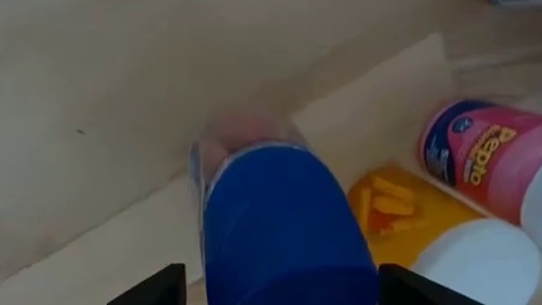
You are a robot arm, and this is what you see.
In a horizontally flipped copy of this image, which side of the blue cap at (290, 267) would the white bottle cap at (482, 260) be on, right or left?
left
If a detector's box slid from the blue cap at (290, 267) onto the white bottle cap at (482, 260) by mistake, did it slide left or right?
right
